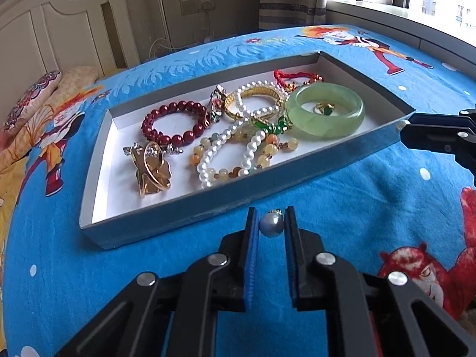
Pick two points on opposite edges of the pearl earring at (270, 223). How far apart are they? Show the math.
Real size ≈ 1.5 cm
Endpoints: (270, 210), (272, 237)
Size in pixels = sqrt((272 - 270)^2 + (237 - 210)^2) = 27 px
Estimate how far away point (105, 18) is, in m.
0.748
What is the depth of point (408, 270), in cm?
11.8
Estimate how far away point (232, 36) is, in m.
1.088
